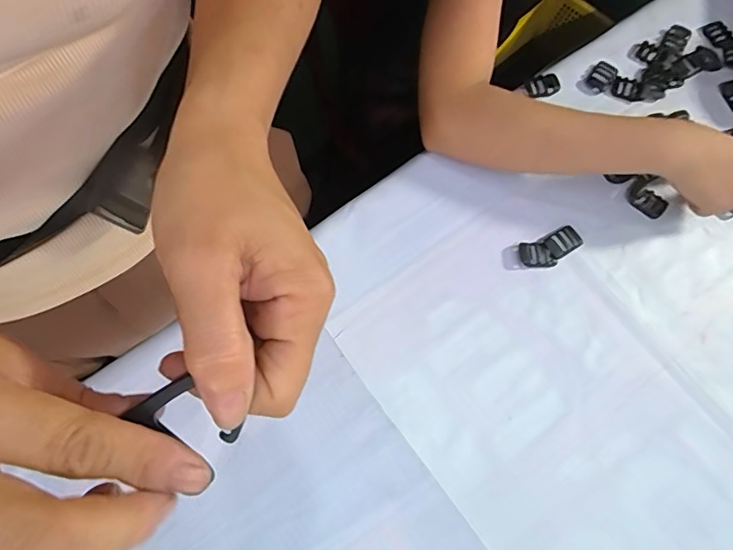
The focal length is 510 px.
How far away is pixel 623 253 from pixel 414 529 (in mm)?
333

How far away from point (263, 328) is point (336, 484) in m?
0.311

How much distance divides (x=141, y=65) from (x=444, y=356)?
0.343m

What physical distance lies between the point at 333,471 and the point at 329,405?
5.5 centimetres

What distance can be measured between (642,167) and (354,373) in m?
0.320

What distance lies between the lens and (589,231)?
52.7 cm

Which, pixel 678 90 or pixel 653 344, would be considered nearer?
pixel 653 344

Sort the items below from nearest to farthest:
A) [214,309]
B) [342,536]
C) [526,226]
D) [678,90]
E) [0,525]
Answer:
[0,525] < [214,309] < [342,536] < [526,226] < [678,90]

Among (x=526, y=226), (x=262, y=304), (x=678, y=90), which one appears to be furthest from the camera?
(x=678, y=90)

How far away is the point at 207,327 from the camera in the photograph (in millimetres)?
151

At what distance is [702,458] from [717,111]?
1.266 ft

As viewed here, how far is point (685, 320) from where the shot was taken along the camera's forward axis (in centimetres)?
51.7

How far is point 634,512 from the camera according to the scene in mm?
452

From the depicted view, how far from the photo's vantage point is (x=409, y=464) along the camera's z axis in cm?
44.4

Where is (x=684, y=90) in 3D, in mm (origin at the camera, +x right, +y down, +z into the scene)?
(358, -208, 594)

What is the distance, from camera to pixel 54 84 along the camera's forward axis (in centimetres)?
21.5

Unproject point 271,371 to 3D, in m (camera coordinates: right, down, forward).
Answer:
(-0.032, 0.032, 0.168)

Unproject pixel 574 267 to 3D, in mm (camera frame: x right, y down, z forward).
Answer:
(207, -7, 517)

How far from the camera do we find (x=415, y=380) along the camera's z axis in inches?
18.35

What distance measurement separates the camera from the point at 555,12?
83.9cm

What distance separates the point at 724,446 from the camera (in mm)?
480

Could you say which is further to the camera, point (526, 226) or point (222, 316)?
point (526, 226)

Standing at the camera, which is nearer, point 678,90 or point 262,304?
point 262,304
